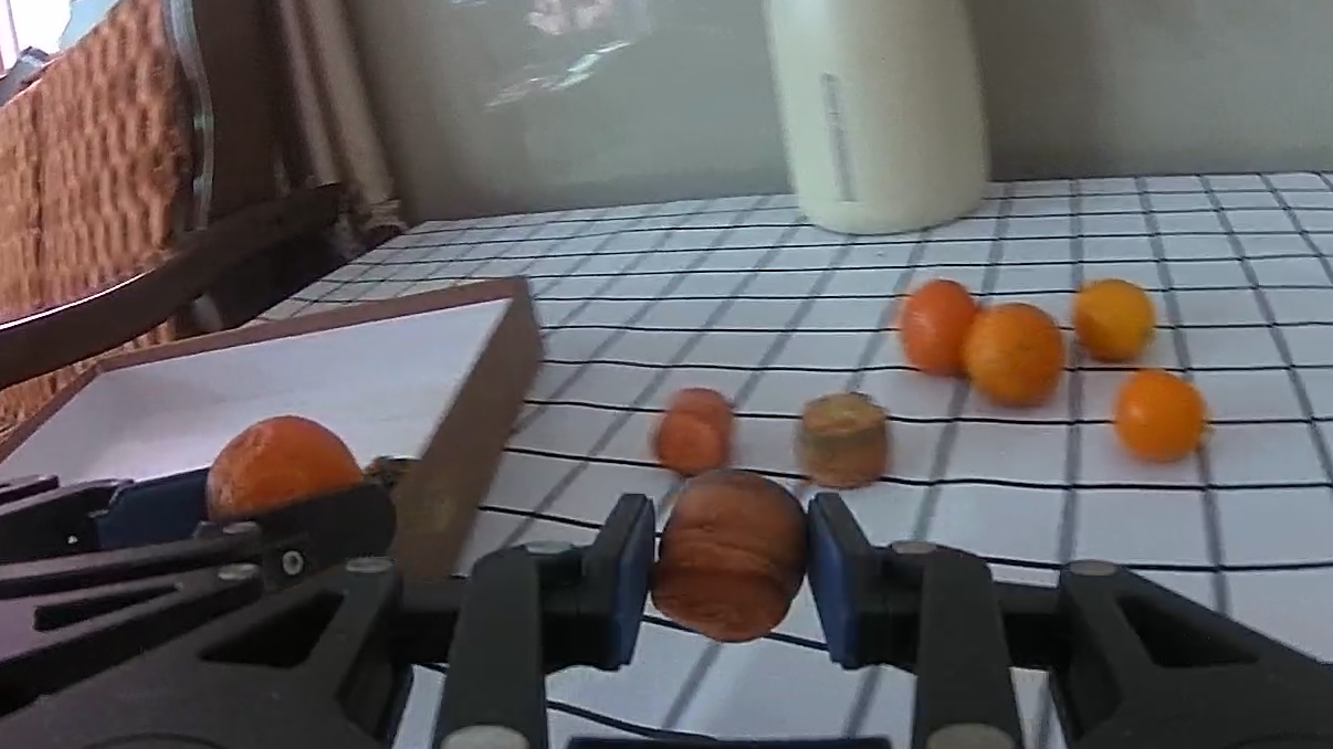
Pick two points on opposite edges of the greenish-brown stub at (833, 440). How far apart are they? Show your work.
Actual span ≈ 3.2 cm
Edge pixels: (796, 440), (889, 440)
Apparent span = 889 − 796 = 93 px
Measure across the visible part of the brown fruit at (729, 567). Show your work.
Actual span ≈ 2.8 cm
Edge pixels: (715, 641), (749, 473)
Apparent span = √((749 − 715)² + (641 − 473)²) = 171 px
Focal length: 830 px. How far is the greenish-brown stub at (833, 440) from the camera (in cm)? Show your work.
Depth = focal length × actual span ÷ apparent span = 830 × 3.2 ÷ 93 = 28.6 cm
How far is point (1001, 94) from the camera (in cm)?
58.1
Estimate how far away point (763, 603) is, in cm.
12.2
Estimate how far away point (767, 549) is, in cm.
12.4
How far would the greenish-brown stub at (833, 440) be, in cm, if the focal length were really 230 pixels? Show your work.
Depth = focal length × actual span ÷ apparent span = 230 × 3.2 ÷ 93 = 7.9 cm
